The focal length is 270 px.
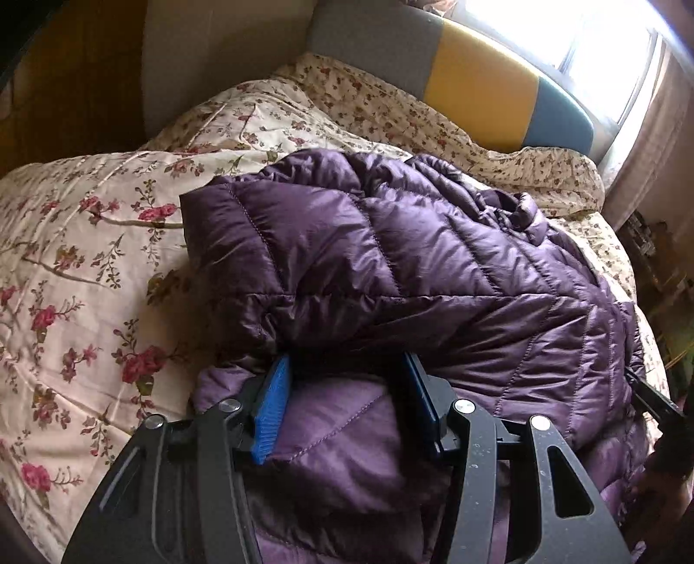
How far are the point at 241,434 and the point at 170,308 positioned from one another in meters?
0.097

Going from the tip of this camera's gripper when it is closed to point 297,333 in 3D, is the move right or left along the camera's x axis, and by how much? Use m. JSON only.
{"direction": "left", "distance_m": 0.019}

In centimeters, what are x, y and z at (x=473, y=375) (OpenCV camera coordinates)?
(6.0, 4.0, 11.2)

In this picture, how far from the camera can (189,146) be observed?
29.3 cm

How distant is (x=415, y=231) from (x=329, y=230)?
41mm

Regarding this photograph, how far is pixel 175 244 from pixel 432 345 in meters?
0.170

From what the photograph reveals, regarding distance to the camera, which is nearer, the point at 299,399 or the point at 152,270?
the point at 299,399

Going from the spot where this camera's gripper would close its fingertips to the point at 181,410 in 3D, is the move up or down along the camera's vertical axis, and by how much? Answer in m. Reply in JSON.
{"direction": "down", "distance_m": 0.021}

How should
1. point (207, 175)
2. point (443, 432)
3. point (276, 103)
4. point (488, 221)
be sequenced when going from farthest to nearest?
point (276, 103)
point (488, 221)
point (207, 175)
point (443, 432)

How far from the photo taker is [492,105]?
59.5 cm

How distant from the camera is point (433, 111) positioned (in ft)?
1.955

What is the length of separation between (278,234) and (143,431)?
0.093m

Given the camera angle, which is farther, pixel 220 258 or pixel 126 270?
pixel 126 270

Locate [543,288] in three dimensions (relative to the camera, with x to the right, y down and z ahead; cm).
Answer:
(11.2, -0.1, 12.3)

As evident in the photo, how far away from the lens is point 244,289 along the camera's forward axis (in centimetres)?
10.1

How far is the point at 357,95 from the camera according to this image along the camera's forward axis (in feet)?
1.987

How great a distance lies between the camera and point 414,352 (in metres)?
0.116

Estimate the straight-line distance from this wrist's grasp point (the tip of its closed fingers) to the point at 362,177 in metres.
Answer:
0.124

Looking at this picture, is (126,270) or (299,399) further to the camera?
(126,270)

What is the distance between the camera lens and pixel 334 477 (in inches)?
2.87

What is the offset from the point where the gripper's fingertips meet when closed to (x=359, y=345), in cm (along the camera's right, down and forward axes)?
(0.6, -1.2, -1.8)

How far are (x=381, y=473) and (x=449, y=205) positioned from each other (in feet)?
0.616

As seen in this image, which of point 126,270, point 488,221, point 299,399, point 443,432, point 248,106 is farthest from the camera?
point 248,106

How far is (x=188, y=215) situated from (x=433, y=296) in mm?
130

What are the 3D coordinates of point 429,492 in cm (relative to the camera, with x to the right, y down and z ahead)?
(2.9, 7.2, 7.2)

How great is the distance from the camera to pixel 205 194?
0.125 m

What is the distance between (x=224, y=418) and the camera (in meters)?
0.067
